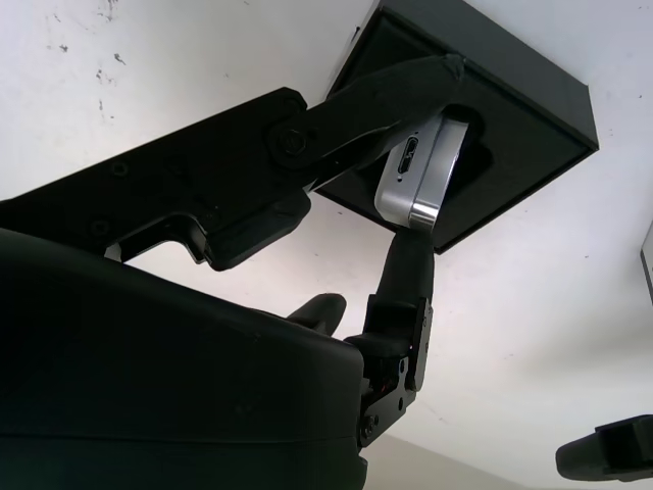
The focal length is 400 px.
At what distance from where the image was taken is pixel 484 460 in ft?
2.229

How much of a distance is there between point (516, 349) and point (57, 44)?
0.375m

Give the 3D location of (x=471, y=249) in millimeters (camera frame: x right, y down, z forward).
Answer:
(85, 2, 249)

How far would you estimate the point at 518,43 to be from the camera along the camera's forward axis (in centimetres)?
14.2

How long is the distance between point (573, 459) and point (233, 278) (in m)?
0.279

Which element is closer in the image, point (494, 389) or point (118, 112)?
point (118, 112)

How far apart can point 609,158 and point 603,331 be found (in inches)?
6.40

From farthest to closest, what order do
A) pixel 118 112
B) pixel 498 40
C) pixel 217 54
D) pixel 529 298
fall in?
pixel 529 298 > pixel 118 112 > pixel 217 54 > pixel 498 40

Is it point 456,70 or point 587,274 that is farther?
point 587,274

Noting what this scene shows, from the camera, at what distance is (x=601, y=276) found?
0.783ft

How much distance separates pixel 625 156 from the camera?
173mm

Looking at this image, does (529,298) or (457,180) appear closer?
(457,180)

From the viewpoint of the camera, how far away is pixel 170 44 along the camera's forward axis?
0.605ft

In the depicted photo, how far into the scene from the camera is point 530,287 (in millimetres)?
265

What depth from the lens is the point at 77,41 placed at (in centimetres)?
19.6

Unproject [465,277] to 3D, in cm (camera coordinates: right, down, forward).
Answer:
(8.9, 2.1, 27.3)

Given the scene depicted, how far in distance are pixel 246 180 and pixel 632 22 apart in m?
0.143

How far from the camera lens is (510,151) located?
139 millimetres

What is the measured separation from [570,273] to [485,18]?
168 mm

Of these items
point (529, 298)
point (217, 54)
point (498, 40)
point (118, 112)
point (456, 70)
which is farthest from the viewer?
point (529, 298)

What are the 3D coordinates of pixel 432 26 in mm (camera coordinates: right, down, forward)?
(28, -64, 116)

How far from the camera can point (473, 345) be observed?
0.351 metres

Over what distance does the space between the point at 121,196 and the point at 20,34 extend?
202 millimetres
